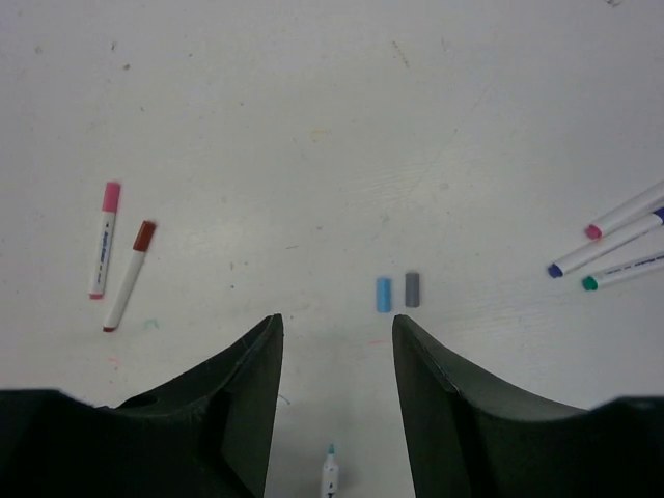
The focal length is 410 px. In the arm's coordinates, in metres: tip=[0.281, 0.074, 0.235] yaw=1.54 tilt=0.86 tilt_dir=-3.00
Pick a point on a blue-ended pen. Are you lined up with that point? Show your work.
Blue-ended pen: pixel (630, 232)
Where the gripper would land if it went straight down: (386, 268)
Offset right in the picture ≈ 0.203 m
Offset up in the picture ≈ 0.031 m
Picture right, in the arm's axes = (cos(yaw), sin(yaw)) = (cos(1.54), sin(1.54)) = (0.031, 1.000)
Picture up, in the arm's axes = (-sin(yaw), cos(yaw)) = (-1.000, 0.031)
Move = offset right × picture right + offset up × picture up = 0.203 × (0.031, 1.000) + 0.031 × (-1.000, 0.031) = (-0.025, 0.204) m
Goal = tip + move = (0.281, 0.074) + (-0.025, 0.204) = (0.256, 0.278) m
Distance to move = √((-0.025)² + 0.204²) = 0.206 m
Lined up (within 0.02 m)? 0.206 ≥ 0.02, so no
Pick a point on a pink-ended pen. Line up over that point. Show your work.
Pink-ended pen: pixel (109, 208)
Where the gripper would land if it went straight down: (386, 268)
Offset right in the picture ≈ -0.279 m
Offset up in the picture ≈ 0.057 m
Picture right, in the arm's axes = (cos(yaw), sin(yaw)) = (cos(1.54), sin(1.54)) = (0.031, 1.000)
Picture up, in the arm's axes = (-sin(yaw), cos(yaw)) = (-1.000, 0.031)
Move = offset right × picture right + offset up × picture up = -0.279 × (0.031, 1.000) + 0.057 × (-1.000, 0.031) = (-0.066, -0.277) m
Goal = tip + move = (0.281, 0.074) + (-0.066, -0.277) = (0.215, -0.203) m
Distance to move = √((-0.066)² + (-0.277)²) = 0.285 m
Lined up already (within 0.02 m)? 0.285 ≥ 0.02, so no
